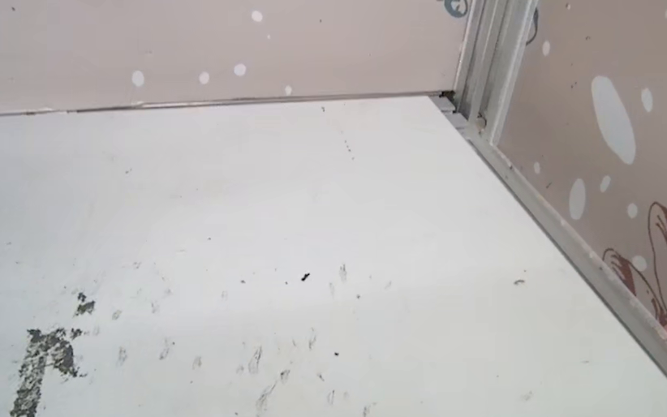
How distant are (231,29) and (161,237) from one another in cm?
20.4

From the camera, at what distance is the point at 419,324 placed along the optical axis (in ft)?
0.90

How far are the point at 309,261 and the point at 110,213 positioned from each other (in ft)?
0.39

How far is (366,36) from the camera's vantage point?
19.09 inches

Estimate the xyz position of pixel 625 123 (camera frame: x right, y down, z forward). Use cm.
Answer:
(19.8, -5.2, 37.5)

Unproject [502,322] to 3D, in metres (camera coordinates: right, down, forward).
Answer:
(0.089, 0.057, 0.279)

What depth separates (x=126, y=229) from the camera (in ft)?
1.03

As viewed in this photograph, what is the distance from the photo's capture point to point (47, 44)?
423 mm

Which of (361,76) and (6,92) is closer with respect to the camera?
(6,92)

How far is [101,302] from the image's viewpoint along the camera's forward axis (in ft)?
0.88

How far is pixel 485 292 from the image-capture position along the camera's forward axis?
0.30 metres

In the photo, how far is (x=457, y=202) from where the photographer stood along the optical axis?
1.188ft

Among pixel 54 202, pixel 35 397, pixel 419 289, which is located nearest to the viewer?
pixel 35 397

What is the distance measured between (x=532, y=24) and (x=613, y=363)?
0.29 meters

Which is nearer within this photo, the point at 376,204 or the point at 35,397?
the point at 35,397

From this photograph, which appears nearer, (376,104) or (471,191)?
(471,191)

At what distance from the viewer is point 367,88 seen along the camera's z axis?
19.99 inches

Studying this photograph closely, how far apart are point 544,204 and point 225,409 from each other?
1.089ft

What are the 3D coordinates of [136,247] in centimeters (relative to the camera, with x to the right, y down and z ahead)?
(-10.5, 2.2, 30.0)

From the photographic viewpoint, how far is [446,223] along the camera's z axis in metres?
0.34

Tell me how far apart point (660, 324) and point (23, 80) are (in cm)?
47.6

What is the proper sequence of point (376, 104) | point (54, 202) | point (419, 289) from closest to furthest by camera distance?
point (419, 289), point (54, 202), point (376, 104)

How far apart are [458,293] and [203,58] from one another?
282 millimetres
